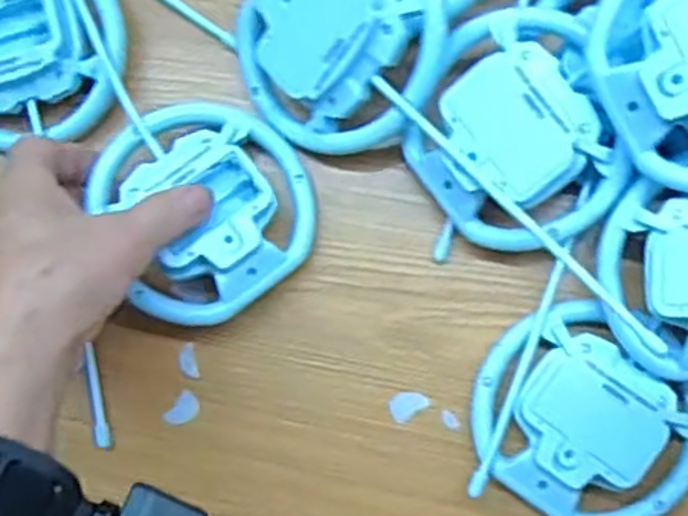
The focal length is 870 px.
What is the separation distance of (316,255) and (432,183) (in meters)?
0.067

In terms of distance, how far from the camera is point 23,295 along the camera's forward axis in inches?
12.58

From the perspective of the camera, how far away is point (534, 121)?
375 mm

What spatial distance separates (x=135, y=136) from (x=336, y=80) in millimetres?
101

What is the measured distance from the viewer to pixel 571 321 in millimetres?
393

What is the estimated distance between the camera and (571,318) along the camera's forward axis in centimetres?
39.3

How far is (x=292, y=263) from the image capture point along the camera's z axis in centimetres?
41.8

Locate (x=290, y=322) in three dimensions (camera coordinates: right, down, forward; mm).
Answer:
(-26, 33, 425)

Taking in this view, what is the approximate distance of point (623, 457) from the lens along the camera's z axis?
369mm

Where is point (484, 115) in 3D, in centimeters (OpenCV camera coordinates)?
(6.2, -6.1, 38.3)

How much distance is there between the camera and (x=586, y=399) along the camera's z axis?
373 mm

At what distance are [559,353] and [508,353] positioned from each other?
0.024 meters

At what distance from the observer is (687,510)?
0.387 metres

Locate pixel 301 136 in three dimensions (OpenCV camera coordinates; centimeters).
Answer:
(-2.0, -5.7, 42.6)

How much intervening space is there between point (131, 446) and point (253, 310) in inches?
3.71

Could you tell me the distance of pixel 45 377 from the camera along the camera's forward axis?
31.7cm
